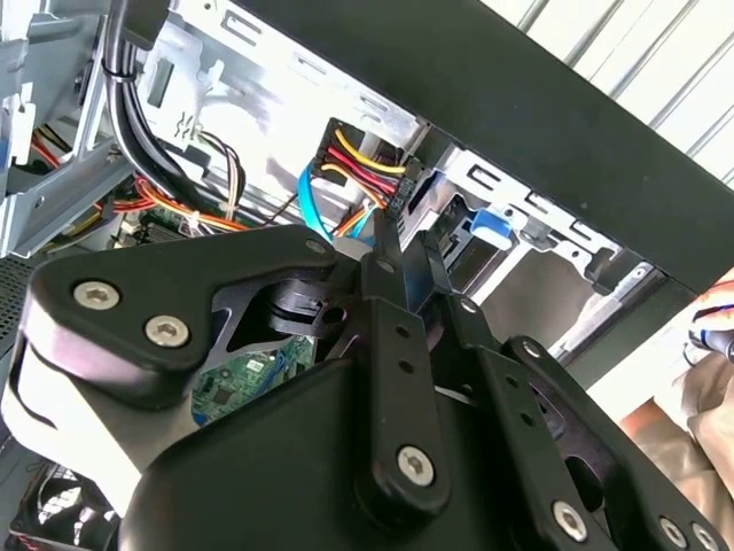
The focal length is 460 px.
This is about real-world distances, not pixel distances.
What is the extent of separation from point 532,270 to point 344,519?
0.800 feet

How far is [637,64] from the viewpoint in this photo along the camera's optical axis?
297 mm

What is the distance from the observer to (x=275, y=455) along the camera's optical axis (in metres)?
0.065

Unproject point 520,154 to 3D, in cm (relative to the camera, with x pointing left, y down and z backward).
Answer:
(-5.0, -3.9, -14.8)

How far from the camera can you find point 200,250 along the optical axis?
9.2cm

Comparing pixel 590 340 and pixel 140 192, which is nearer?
pixel 590 340

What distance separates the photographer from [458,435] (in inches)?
3.30

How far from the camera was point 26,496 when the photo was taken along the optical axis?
328mm

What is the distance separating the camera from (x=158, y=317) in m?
0.073

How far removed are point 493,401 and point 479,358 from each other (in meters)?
0.014

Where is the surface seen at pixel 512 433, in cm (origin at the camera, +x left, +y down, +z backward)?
(-2.6, 2.8, -7.9)

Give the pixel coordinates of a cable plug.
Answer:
[398, 196]

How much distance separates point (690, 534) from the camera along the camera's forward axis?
3.11 inches

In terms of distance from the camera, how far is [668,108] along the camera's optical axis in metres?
0.312

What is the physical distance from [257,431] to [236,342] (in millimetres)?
46

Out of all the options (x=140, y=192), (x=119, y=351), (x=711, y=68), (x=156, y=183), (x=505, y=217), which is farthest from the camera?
(x=711, y=68)

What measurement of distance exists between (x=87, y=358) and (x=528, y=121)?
5.29 inches

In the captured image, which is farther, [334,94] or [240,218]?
[240,218]
